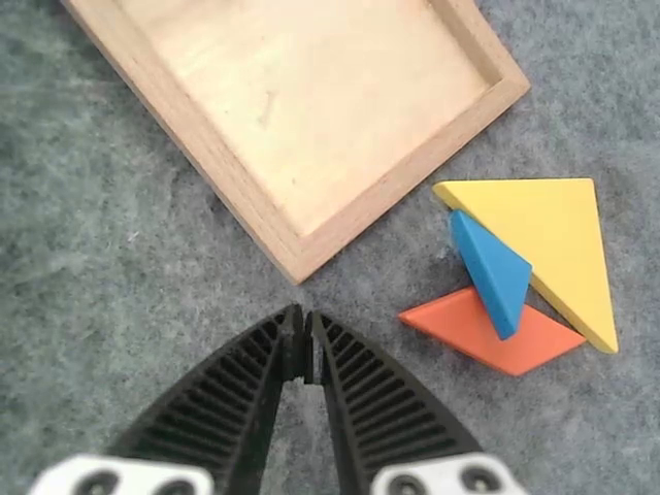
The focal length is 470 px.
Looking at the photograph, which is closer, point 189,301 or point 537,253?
point 189,301

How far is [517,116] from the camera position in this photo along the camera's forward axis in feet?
0.62

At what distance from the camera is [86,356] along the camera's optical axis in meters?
0.13

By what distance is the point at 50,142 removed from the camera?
13.9 centimetres

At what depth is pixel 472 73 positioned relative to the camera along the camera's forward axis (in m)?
0.18

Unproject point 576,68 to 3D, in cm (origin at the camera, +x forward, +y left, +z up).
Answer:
(20.1, -10.8, 7.5)

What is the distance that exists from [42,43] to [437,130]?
0.13 metres

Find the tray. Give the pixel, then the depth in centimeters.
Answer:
(201,140), 14.4 centimeters

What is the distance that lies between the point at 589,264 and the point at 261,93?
13.6 centimetres

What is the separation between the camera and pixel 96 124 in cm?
14.3

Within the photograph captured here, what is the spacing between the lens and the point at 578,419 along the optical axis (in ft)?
0.58

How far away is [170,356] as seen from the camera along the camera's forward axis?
5.53 inches

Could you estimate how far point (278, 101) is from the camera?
159mm

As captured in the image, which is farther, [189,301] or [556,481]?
[556,481]

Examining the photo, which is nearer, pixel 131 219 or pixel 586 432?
pixel 131 219

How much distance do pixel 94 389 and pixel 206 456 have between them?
0.230ft

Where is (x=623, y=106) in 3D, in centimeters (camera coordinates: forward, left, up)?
(20.6, -13.1, 6.0)

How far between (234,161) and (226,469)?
0.09 m
